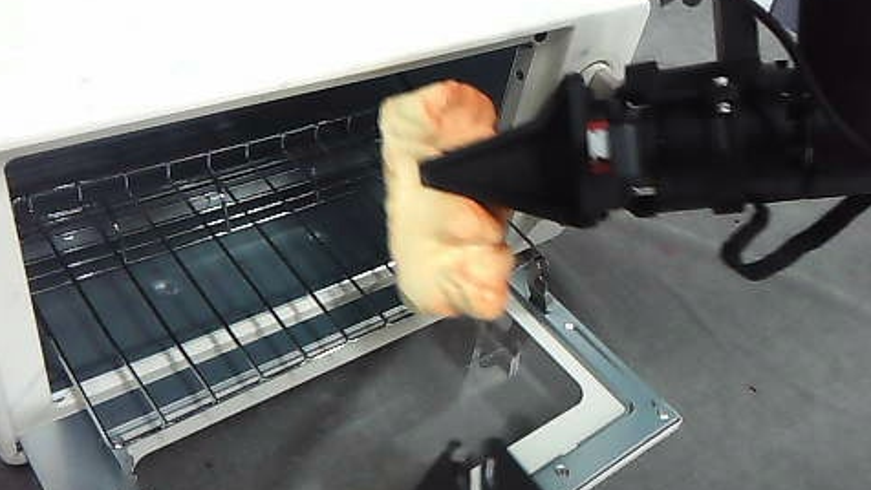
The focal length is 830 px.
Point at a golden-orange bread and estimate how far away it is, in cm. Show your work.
Location: (452, 256)
Edges: (432, 84), (458, 315)
Apparent size = √((458 - 432)² + (315 - 84)²) = 232 px
True size ≈ 10.3 cm
Distance from the camera = focal length · true size / apparent size = 830 · 10.3 / 232 = 36.8 cm
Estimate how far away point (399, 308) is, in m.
0.50
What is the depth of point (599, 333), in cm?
55.5
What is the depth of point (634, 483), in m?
0.47
